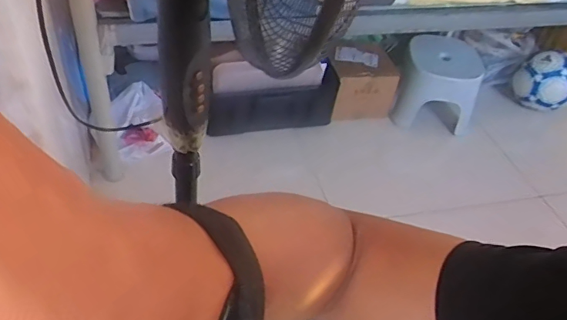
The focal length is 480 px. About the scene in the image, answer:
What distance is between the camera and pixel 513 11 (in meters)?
1.243

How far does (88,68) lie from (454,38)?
1071 mm

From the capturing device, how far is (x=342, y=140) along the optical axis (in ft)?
5.108

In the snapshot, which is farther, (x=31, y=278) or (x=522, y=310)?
(x=522, y=310)

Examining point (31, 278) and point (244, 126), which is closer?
point (31, 278)

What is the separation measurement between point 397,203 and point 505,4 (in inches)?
27.60

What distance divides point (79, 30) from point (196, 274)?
3.057 ft

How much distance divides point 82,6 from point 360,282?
85.0cm

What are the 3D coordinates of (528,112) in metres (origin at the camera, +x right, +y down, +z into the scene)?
(0.804, -0.157, 1.657)

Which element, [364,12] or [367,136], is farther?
[367,136]

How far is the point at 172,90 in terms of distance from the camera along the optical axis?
2.123 feet

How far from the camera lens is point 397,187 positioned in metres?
1.635

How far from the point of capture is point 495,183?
1541mm

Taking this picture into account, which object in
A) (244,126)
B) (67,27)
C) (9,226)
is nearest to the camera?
(9,226)

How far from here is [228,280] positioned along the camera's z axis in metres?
0.185

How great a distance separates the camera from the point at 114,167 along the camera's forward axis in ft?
4.116

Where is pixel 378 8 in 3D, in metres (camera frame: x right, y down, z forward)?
(0.214, -0.343, 1.104)

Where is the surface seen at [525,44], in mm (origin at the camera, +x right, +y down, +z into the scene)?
(818, -394, 1698)

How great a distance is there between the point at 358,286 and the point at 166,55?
1.374 ft

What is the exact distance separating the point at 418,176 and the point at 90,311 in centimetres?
156.9

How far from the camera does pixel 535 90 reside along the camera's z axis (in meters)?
1.592

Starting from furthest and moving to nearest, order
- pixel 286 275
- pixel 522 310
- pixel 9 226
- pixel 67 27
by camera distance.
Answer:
pixel 67 27
pixel 522 310
pixel 286 275
pixel 9 226

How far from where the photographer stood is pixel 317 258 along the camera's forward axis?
296mm
